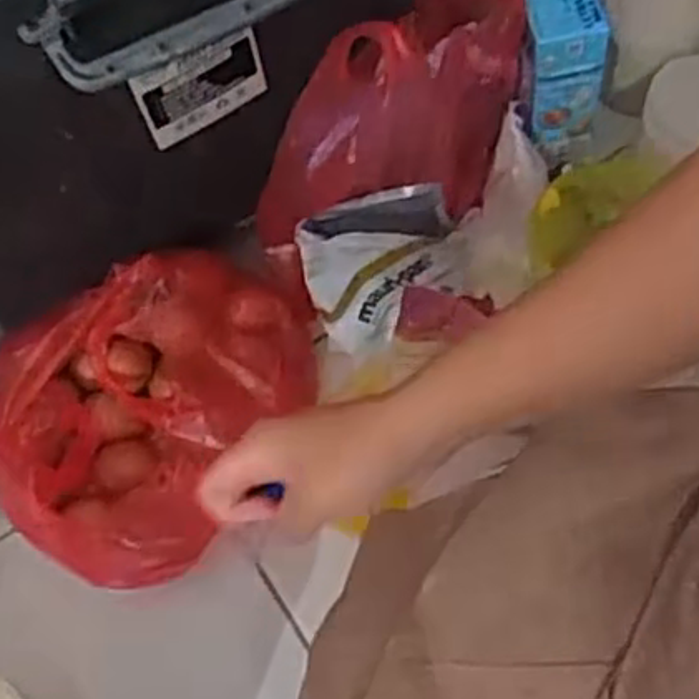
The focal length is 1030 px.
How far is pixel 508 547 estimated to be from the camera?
0.571m

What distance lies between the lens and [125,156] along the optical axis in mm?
728

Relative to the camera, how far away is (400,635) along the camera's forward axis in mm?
598

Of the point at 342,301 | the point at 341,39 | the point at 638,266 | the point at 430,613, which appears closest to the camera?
the point at 638,266

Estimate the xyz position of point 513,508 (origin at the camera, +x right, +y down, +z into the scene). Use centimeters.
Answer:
(9.0, 8.7, 56.7)

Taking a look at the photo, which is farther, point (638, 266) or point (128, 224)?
point (128, 224)

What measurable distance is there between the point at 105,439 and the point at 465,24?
0.437 m

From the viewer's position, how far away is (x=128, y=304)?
2.582ft

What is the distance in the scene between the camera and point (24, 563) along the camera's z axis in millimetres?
828

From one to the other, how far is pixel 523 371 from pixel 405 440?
0.214 ft

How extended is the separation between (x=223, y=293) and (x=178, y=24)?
10.60 inches

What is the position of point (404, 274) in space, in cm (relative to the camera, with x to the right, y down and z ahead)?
(4.3, -5.8, 80.3)

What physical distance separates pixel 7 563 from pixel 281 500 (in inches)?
15.56

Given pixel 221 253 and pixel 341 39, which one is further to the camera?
pixel 221 253

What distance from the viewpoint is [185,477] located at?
2.474ft

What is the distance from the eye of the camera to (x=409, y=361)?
86.0cm

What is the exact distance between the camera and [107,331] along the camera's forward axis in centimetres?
78.9

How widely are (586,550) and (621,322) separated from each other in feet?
0.455

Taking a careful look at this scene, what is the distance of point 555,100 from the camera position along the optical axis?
0.818 meters

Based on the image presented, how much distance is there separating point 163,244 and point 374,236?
0.192 meters

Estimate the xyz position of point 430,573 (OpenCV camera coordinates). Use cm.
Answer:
(4.6, 12.6, 59.4)

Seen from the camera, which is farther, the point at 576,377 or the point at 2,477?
the point at 2,477

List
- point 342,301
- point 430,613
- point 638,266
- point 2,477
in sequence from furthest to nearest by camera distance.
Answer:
point 342,301, point 2,477, point 430,613, point 638,266
